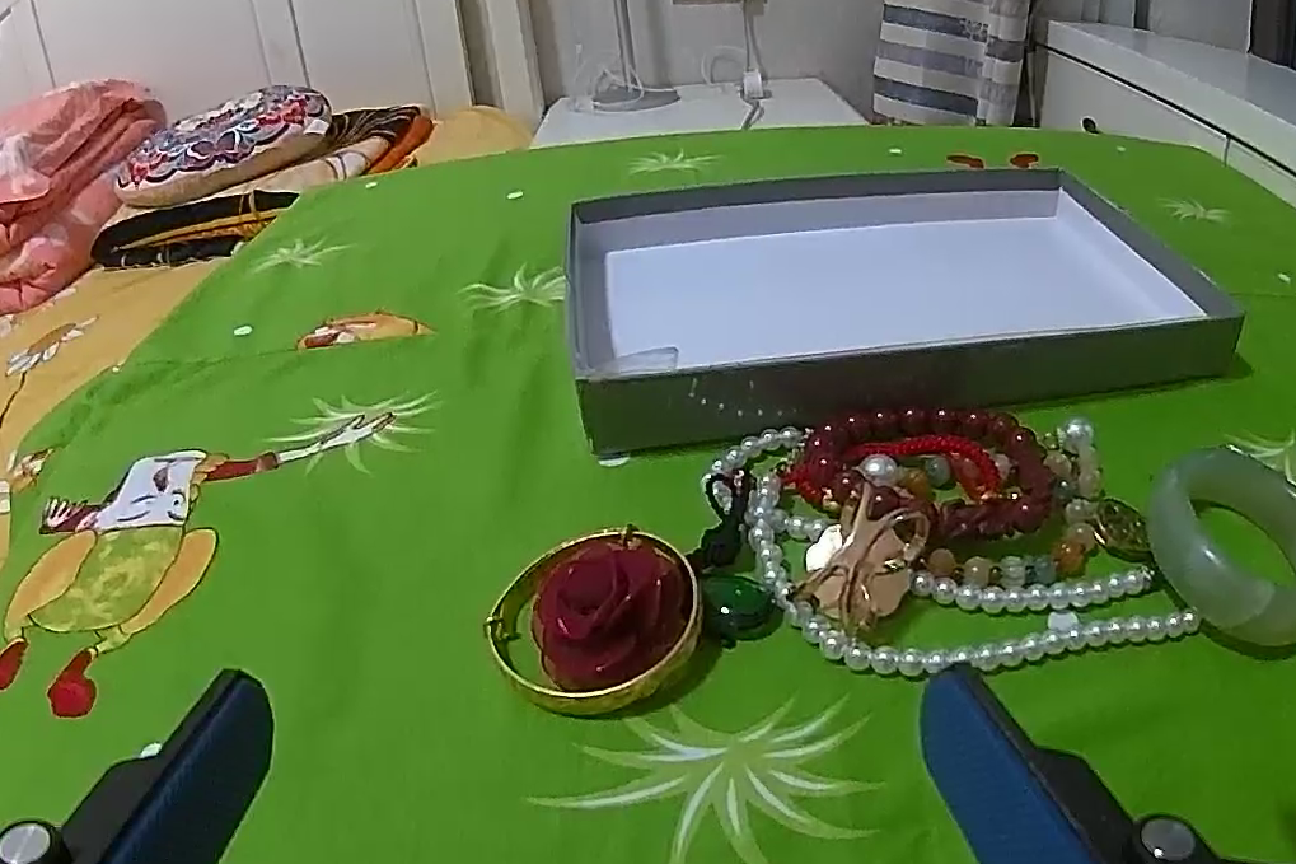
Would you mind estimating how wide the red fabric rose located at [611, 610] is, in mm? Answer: Best guess: 45 millimeters.
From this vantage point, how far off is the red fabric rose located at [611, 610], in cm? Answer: About 20.3 centimeters.
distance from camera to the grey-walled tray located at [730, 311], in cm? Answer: About 34.5 centimeters.
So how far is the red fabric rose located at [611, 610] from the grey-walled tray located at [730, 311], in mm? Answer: roughly 186 millimeters
